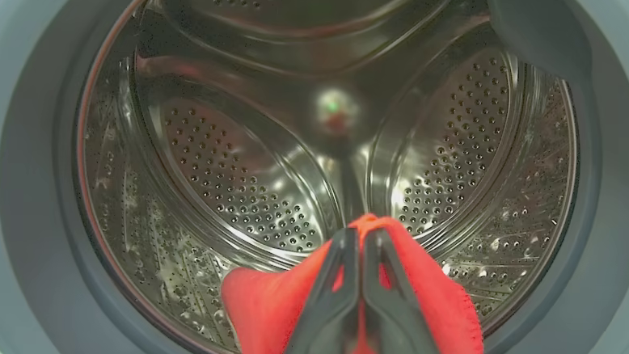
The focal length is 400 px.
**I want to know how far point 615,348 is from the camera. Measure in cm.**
~15cm

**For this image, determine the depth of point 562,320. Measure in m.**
~0.19m

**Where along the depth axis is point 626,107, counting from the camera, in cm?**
~12cm

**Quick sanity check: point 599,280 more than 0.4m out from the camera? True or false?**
False

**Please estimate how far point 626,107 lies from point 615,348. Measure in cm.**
~11cm

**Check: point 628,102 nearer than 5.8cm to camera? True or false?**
False

